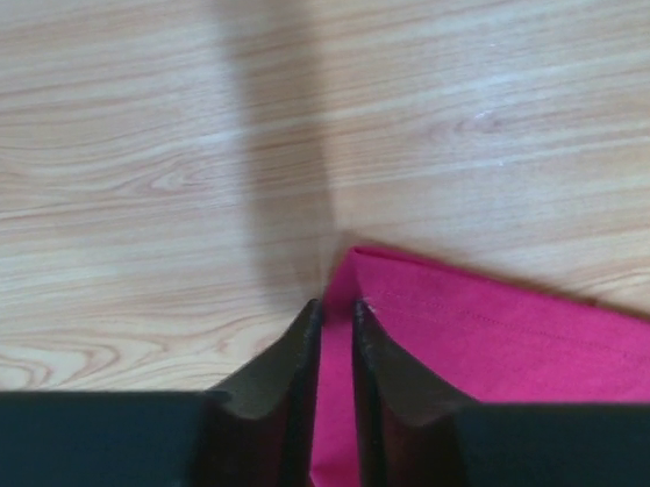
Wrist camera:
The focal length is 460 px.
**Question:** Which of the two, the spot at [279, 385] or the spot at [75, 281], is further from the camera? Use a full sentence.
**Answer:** In terms of distance to the camera, between the spot at [279, 385] and the spot at [75, 281] the larger belongs to the spot at [75, 281].

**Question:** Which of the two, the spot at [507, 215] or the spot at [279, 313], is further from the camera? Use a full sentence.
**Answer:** In terms of distance to the camera, between the spot at [507, 215] and the spot at [279, 313] the larger belongs to the spot at [279, 313].

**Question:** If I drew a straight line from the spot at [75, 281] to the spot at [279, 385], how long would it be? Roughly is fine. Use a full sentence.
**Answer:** The actual distance between the spot at [75, 281] and the spot at [279, 385] is close to 0.10 m.

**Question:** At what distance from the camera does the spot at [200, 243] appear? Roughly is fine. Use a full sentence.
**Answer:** Relative to the camera, the spot at [200, 243] sits at a depth of 0.14 m.

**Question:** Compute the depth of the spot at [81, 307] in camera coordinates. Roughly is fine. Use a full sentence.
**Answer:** Seen from the camera, the spot at [81, 307] lies at a depth of 0.15 m.

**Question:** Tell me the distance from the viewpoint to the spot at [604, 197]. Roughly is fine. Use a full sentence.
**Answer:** The spot at [604, 197] appears at a camera distance of 0.13 m.

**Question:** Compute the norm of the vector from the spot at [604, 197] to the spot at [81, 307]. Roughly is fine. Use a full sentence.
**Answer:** Between the spot at [604, 197] and the spot at [81, 307], the distance is 0.17 m.

